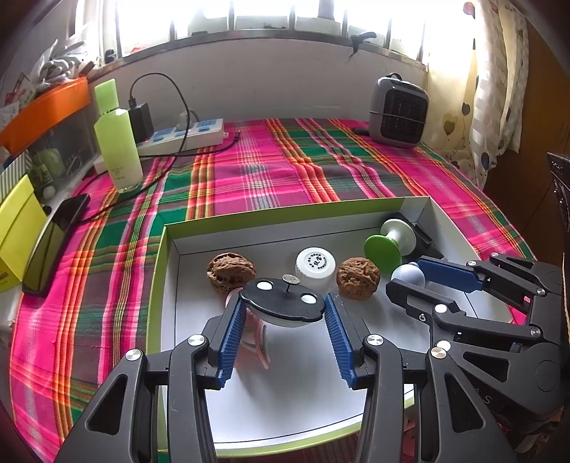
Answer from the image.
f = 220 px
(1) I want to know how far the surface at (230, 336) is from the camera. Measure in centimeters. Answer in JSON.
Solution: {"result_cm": 8.2}
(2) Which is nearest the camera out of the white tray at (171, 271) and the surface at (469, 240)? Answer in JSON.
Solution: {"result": "white tray at (171, 271)"}
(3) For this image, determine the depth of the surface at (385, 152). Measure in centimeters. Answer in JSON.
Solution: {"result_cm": 32.9}
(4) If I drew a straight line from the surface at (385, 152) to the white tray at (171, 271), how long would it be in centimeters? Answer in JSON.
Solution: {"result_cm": 36.3}
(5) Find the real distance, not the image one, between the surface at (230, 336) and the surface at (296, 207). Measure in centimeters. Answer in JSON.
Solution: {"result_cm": 10.5}
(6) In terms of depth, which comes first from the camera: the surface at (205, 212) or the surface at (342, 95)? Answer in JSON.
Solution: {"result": "surface at (205, 212)"}
